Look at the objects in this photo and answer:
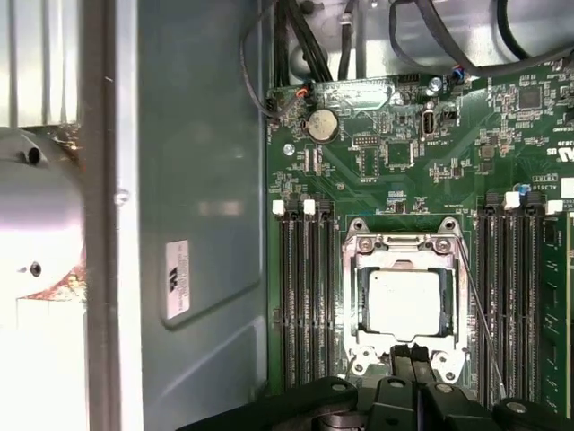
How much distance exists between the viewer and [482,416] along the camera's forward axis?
0.298 feet

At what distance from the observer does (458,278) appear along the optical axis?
0.215m

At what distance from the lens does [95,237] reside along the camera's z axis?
0.344 feet

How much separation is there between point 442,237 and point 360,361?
0.095m

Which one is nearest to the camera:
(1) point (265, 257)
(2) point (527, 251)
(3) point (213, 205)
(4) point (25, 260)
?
(3) point (213, 205)

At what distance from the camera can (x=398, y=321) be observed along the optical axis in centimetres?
22.0

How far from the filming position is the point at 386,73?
0.235 metres

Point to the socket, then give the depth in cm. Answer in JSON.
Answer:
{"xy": [363, 310], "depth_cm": 23.0}

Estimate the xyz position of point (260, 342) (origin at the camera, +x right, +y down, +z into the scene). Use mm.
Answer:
(-17, 84, 247)

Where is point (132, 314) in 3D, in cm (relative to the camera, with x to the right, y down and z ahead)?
(-4.5, 2.7, 10.5)

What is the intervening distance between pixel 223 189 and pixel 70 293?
20.8 cm

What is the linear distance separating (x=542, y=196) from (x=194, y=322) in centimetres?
19.7

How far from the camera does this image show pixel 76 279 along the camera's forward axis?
0.990 feet

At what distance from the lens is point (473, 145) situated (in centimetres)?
21.3

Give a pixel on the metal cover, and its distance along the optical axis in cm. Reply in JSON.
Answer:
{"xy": [404, 245], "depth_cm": 22.0}

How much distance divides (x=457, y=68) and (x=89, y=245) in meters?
0.203

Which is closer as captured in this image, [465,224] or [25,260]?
[465,224]

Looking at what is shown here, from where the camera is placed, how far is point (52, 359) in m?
0.314

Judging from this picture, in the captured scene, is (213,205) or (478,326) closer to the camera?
(213,205)
